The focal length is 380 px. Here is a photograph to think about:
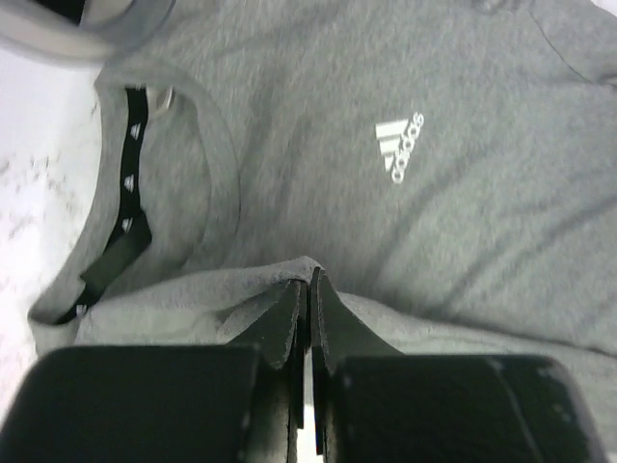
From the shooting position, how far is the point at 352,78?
266mm

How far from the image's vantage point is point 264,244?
0.270 m

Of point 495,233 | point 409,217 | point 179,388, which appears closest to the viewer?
point 179,388

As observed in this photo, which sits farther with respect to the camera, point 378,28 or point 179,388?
point 378,28

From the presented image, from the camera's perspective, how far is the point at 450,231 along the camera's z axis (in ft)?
1.034

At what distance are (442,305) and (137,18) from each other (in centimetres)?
29.5

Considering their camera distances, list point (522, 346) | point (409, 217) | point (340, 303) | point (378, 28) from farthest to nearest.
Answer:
point (522, 346) > point (409, 217) > point (378, 28) > point (340, 303)

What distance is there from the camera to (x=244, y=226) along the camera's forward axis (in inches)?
10.38

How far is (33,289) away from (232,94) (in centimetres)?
17.6

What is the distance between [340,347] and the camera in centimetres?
7.7

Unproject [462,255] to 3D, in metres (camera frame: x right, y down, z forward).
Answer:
(0.127, 0.019, 0.323)

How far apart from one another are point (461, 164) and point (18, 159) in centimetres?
30.5

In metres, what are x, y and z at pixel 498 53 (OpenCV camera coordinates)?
(0.147, -0.142, 0.297)

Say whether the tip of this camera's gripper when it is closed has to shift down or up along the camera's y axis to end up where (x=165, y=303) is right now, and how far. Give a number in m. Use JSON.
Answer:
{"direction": "down", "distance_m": 0.025}

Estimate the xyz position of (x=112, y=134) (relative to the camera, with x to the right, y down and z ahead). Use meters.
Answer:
(-0.123, -0.060, 0.229)

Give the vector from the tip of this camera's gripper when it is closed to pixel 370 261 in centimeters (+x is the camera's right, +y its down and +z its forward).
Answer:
(4.6, 0.4, 14.9)

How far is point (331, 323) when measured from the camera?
9.1 centimetres

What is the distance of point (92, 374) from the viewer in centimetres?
3.2

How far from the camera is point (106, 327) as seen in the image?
0.232 metres

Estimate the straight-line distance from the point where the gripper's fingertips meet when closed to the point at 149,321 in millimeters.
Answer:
136

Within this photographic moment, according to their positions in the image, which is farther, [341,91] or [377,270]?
[377,270]

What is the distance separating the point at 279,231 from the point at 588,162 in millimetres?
296

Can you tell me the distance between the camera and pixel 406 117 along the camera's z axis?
28.4cm

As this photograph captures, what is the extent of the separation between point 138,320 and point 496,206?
0.291 metres

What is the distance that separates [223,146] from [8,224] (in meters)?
0.136

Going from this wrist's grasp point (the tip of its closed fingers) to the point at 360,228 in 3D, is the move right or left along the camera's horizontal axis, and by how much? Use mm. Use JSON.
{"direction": "right", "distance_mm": 37}

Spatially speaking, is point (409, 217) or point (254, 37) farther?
point (409, 217)
